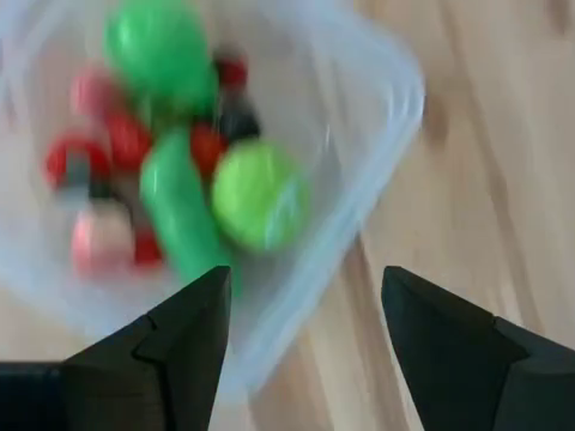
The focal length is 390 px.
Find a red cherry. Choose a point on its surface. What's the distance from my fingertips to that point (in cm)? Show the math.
Where the fingertips would meet: pixel (315, 287), depth: about 11.0 cm
Red cherry: pixel (131, 139), depth: about 19.9 cm
Forward = object depth - fingertip depth = 19.9 - 11.0 = 8.9 cm
Right of the fingertips: about -8.7 cm
Down from the fingertips: about -6.0 cm
Distance = sqrt(forward^2 + right^2 + down^2) = sqrt(8.9^2 + (-8.7)^2 + (-6.0)^2) = 13.8 cm
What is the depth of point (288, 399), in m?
0.22
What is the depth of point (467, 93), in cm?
24.6
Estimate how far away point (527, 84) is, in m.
0.25
